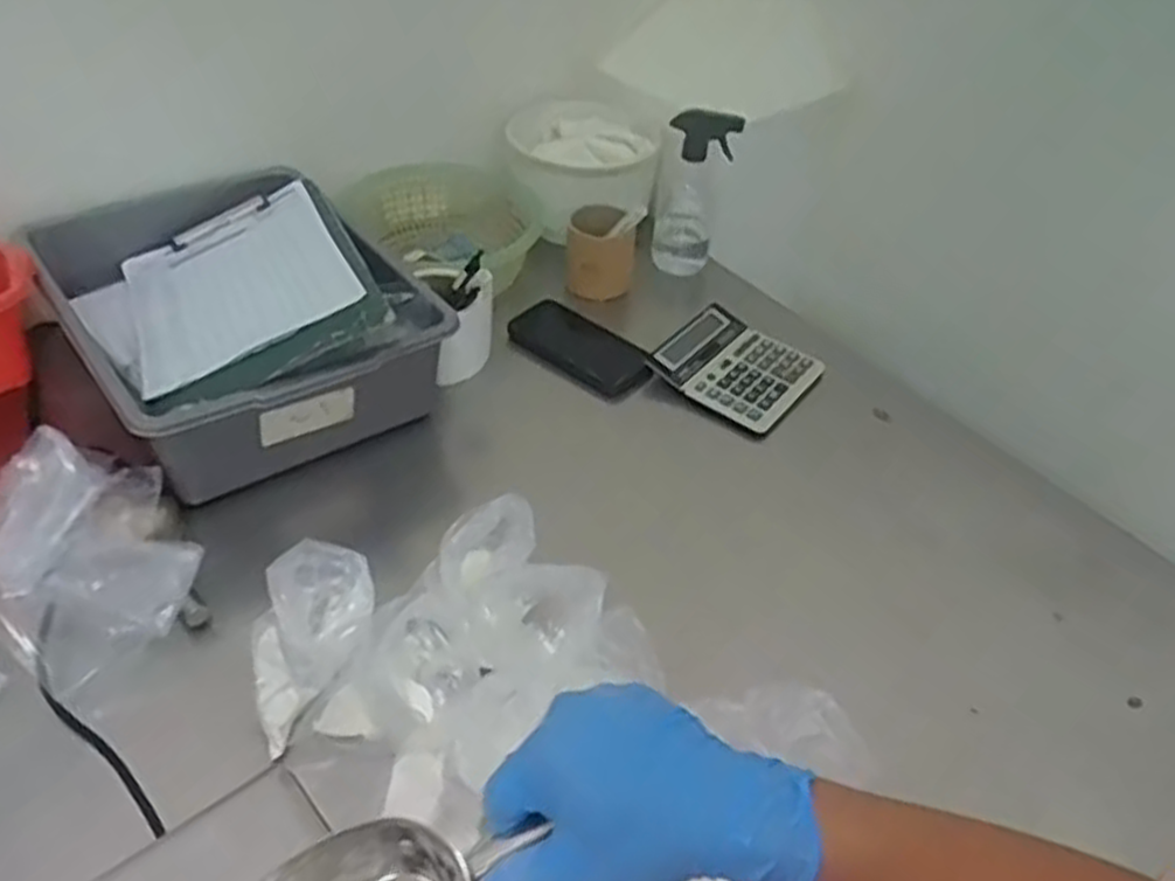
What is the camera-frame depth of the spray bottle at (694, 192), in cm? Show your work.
Edge pixels: (710, 111), (664, 272)
Physical size across the line of sight ≈ 21.0 cm
Apparent size = √((710 − 664)² + (272 − 111)²) = 167 px
Focal length ≈ 920 px
Depth = focal length × physical size / apparent size = 920 × 21.0 / 167 = 115.7 cm
